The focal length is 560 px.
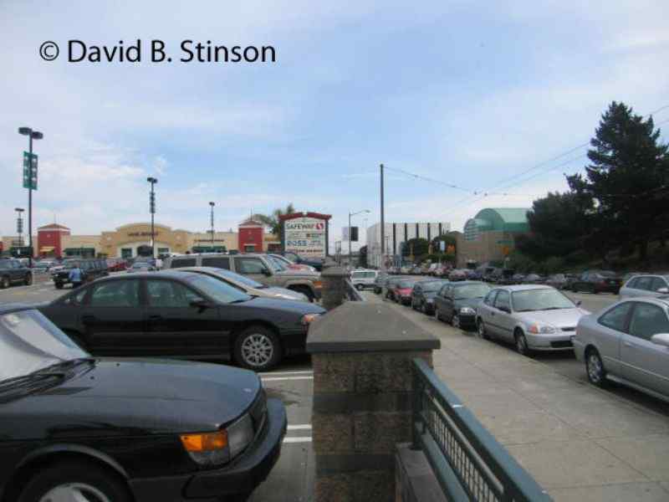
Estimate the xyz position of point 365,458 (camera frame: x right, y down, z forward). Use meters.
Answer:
(0.19, 1.24, 3.35)

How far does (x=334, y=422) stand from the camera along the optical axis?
3.31 m

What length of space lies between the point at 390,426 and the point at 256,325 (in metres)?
4.99

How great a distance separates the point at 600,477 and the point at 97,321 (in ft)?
22.2

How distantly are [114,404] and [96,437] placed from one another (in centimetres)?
22

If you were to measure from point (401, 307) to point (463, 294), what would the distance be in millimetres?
11195

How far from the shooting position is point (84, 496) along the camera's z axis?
10.0 ft

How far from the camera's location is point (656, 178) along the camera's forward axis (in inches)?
1789

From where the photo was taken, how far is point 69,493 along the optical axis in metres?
3.03

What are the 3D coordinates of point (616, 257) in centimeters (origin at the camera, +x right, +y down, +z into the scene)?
(2679, 60, 5306)

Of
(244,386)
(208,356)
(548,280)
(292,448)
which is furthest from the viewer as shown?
(548,280)

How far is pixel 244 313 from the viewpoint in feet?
26.4

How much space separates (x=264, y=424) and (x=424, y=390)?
4.54 ft

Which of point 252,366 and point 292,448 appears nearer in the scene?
point 292,448

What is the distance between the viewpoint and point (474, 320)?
15344 mm

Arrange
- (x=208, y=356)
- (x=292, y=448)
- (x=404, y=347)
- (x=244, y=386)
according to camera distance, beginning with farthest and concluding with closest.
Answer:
(x=208, y=356) > (x=292, y=448) > (x=244, y=386) > (x=404, y=347)

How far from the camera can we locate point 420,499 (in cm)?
257

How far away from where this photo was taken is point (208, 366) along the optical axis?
4332mm

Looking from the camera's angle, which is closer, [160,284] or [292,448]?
[292,448]

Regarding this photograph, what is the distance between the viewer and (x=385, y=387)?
3.35 m

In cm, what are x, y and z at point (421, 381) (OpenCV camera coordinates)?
(48, 72, 308)

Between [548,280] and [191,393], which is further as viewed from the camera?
[548,280]

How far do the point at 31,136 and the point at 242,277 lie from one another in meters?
25.2
